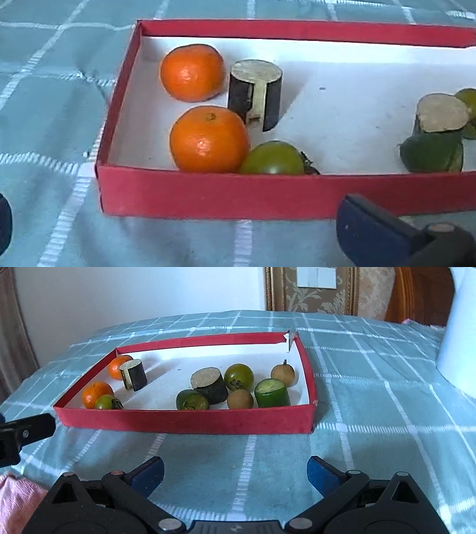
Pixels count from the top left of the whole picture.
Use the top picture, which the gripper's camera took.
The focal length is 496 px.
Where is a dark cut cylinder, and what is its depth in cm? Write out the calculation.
Pixel: (255, 93)
Edge pixels: (252, 123), (257, 59)
Apparent size = sqrt((257 - 252)**2 + (123 - 59)**2) = 64 px
True size ~ 4.0 cm
Distance = focal length * true size / apparent size = 496 * 4.0 / 64 = 31.0 cm
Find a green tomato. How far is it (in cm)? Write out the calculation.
Pixel: (275, 160)
Edge pixels: (245, 158), (301, 158)
Apparent size = 301 - 245 = 56 px
True size ~ 2.8 cm
Distance = focal length * true size / apparent size = 496 * 2.8 / 56 = 24.8 cm
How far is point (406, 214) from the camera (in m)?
0.234
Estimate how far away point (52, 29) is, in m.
0.460
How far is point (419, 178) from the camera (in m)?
0.218
